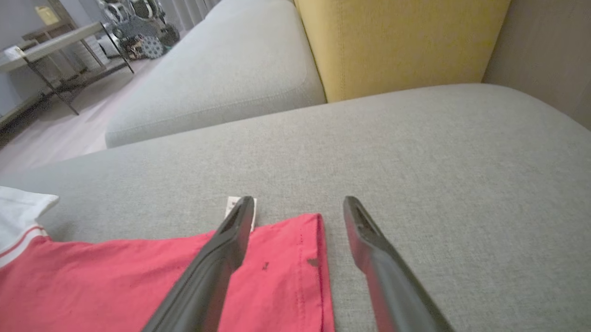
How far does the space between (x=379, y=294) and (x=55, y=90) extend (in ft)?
9.859

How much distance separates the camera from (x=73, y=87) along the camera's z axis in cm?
199.6

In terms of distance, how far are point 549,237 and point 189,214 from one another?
1.010 feet

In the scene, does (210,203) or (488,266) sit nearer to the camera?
(488,266)

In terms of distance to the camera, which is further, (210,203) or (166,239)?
(210,203)

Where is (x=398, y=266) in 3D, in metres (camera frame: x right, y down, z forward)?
(0.031, 0.025, 0.070)

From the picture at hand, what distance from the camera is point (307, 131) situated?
0.304 meters

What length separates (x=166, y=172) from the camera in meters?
0.293

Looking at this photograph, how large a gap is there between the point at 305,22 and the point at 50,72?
106.92 inches

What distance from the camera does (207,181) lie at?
0.866 ft

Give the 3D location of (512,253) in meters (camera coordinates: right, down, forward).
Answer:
(0.156, 0.049, 0.159)

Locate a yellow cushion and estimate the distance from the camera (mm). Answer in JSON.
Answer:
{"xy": [397, 41], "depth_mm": 378}

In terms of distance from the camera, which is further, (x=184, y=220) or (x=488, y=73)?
(x=488, y=73)

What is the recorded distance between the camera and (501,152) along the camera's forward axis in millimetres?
223

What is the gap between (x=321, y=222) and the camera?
0.194 metres

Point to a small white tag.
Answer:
[232,204]

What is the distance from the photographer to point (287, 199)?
0.736 feet

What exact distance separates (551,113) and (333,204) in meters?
0.311

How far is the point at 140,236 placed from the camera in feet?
0.745
